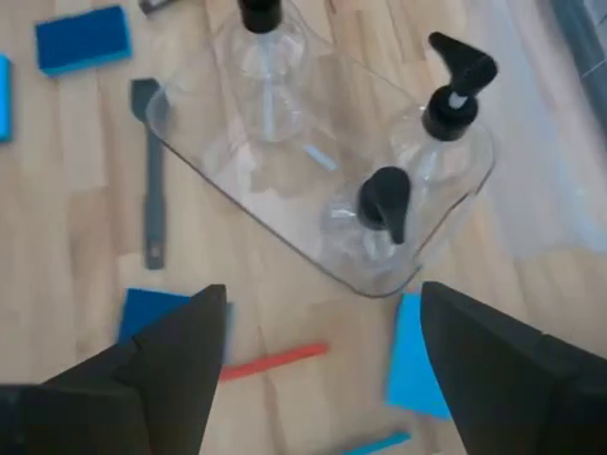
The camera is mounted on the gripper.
The spot at pixel (133, 43): more than 14 inches from the lens or not?
=> yep
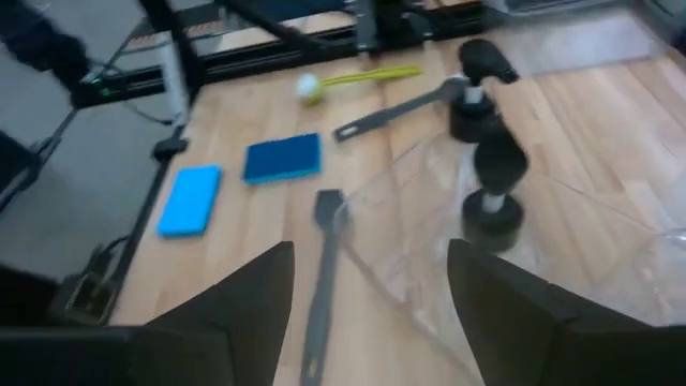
The spot at pixel (517, 35): more than 50 inches from the lens or not?
=> nope
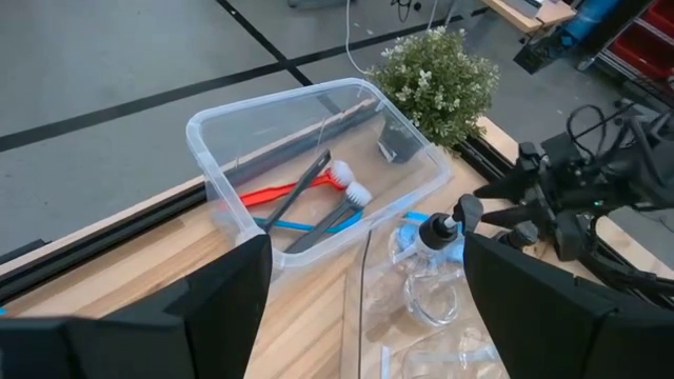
The spot at pixel (149, 278): more than 7.8 inches from the lens or not?
=> yep
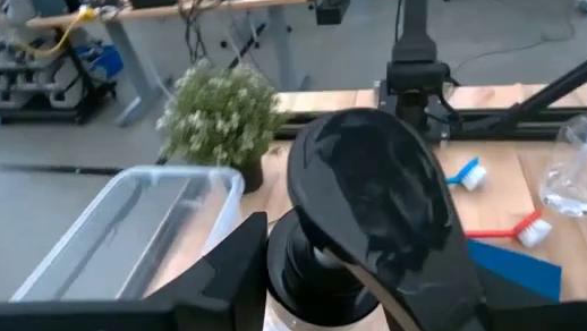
The spot at pixel (13, 164): more than 60 inches from the lens or not?
=> yep
